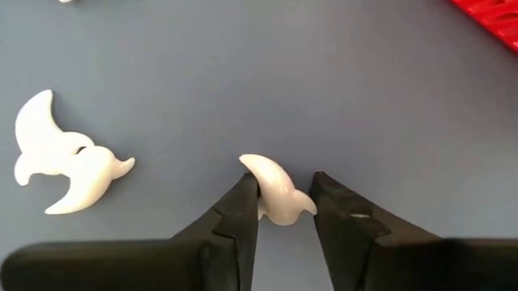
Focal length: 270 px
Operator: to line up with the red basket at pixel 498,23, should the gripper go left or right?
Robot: right
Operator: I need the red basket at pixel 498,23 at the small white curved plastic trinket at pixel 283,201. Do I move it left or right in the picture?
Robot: left
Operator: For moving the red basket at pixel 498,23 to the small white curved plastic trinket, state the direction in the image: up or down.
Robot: down
